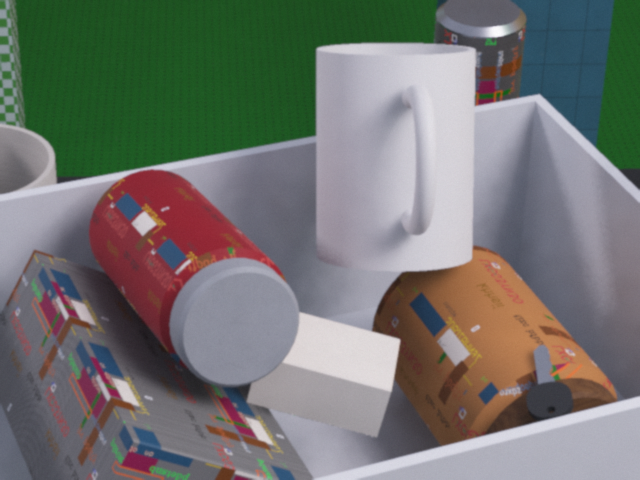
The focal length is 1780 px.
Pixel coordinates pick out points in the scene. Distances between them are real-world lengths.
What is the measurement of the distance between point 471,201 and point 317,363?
0.401 feet

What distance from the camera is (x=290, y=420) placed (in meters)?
0.93

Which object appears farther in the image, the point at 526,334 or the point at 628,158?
the point at 628,158

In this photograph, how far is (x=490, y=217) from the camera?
1.01 meters

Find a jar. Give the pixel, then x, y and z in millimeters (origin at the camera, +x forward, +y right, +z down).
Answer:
(194, 278), at (772, -55, 17)

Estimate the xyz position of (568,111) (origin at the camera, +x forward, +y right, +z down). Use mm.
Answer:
(2351, 329, -170)

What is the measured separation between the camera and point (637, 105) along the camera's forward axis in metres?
3.17

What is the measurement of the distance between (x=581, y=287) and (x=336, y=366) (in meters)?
0.21

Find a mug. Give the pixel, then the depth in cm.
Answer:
(395, 155), 84.3 cm

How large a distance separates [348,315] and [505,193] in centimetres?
11.3

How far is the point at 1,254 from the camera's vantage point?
89.9 centimetres

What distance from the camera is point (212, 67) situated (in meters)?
3.26

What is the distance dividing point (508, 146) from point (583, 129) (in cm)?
140.3

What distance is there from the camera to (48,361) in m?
0.81

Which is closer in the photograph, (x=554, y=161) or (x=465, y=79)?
(x=465, y=79)

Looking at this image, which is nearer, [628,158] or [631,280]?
[631,280]

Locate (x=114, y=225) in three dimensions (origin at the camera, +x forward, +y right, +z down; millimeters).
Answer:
(852, -99, -7)

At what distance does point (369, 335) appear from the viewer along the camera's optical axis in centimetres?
84.6

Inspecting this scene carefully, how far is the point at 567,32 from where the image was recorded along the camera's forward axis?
7.500 feet
